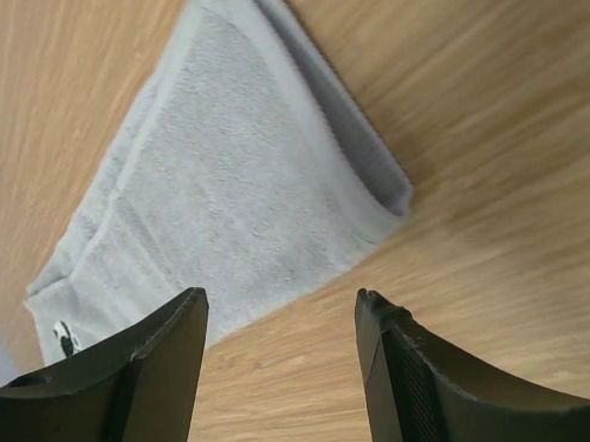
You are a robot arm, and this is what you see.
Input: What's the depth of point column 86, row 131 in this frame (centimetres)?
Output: That's 30.6 centimetres.
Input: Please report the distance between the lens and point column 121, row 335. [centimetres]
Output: Roughly 9.9 centimetres from the viewpoint.
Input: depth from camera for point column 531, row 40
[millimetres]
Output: That's 125 millimetres.
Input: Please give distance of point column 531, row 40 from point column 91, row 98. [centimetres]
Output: Estimated: 25.0 centimetres.
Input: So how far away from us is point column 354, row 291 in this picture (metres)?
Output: It's about 0.198 metres away.
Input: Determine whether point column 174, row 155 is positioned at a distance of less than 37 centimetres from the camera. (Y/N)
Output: Y
